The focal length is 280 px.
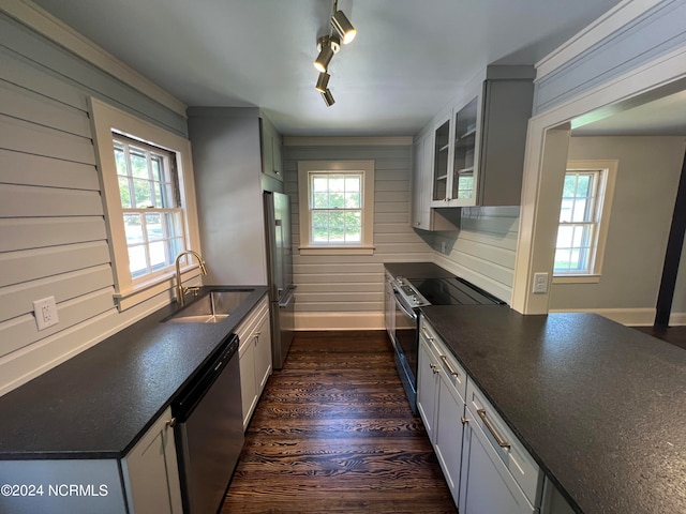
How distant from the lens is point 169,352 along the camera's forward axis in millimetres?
1400

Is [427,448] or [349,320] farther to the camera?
[349,320]

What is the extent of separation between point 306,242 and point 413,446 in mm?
2495

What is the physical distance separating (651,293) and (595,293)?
0.69 metres

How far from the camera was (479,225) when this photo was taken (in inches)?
96.3

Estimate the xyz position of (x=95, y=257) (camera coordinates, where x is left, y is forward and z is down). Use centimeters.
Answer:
(130, 147, 0)

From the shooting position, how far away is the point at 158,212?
2.08 m

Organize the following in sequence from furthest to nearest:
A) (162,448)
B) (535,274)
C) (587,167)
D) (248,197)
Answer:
(587,167)
(248,197)
(535,274)
(162,448)

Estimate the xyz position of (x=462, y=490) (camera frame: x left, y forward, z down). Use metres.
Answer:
(-0.59, 1.37, 1.15)

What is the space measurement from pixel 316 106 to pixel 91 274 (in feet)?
6.52

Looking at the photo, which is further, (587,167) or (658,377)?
(587,167)

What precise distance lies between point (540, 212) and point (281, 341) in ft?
7.97

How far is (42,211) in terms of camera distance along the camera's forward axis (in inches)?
47.8

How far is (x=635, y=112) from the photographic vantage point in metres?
2.49

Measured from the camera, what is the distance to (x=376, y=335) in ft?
12.1

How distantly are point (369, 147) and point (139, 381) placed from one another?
3231 mm

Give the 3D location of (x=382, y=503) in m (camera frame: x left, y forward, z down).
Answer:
(-0.22, 1.59, 1.40)

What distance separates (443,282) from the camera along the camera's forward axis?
2732 mm

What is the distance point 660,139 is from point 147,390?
542 centimetres

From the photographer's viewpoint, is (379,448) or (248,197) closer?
(379,448)

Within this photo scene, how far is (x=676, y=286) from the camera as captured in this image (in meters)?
3.53

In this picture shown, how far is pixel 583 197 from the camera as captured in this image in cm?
357

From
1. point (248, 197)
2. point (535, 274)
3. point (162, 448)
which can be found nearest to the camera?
point (162, 448)
